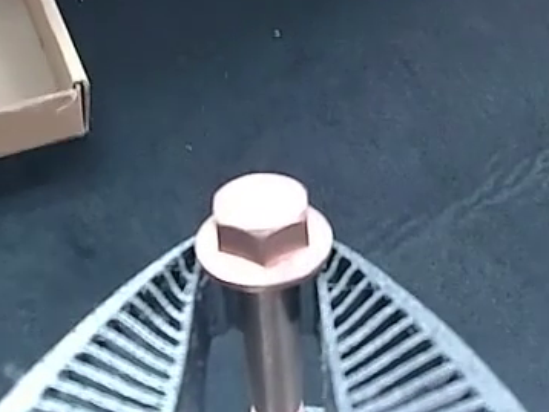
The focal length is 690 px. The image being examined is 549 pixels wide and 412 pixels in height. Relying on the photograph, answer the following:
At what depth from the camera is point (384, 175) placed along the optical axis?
0.40 metres

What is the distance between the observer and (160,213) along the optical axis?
373 millimetres

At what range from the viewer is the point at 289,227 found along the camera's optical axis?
0.396 feet

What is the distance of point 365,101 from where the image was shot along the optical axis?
16.71 inches

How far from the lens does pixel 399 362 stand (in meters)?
0.10

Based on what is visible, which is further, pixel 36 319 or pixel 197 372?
pixel 36 319

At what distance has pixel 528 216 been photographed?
396 mm

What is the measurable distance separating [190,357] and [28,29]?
35.4 centimetres

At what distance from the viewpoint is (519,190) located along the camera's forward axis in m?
0.40

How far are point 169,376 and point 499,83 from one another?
391 millimetres

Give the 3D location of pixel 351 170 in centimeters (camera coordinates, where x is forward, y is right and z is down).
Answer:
(39.9, 4.5, -2.0)

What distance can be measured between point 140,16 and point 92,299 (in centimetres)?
18.8

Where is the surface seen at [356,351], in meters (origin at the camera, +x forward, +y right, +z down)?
(0.105, 0.012, 0.022)

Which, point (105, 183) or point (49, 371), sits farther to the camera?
point (105, 183)

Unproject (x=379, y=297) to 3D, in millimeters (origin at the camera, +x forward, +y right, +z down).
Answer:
(113, 17, 15)

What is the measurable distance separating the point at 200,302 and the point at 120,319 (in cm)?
1.4

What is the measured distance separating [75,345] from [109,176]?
0.932 ft

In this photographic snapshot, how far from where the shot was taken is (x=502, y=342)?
36.0cm

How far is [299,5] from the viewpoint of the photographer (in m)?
0.46

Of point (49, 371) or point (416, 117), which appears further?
point (416, 117)

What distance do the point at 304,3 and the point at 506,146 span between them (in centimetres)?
16.5
